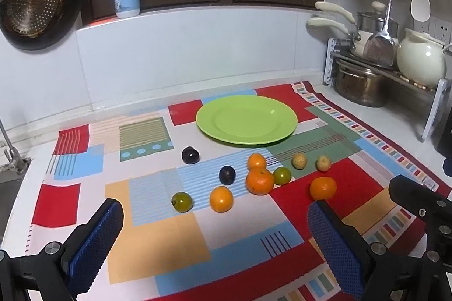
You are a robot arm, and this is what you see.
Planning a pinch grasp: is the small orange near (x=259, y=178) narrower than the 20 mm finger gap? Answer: no
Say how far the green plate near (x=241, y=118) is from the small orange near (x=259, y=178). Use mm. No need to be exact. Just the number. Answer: 219
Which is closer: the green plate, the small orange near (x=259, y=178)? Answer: small orange
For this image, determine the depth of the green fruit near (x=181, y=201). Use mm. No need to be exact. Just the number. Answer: 288
